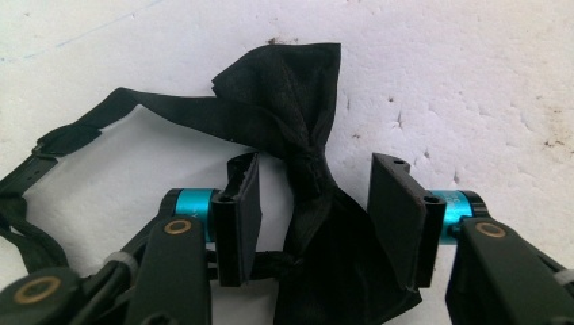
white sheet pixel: (474, 81)
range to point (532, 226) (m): 0.108
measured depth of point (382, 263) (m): 0.086
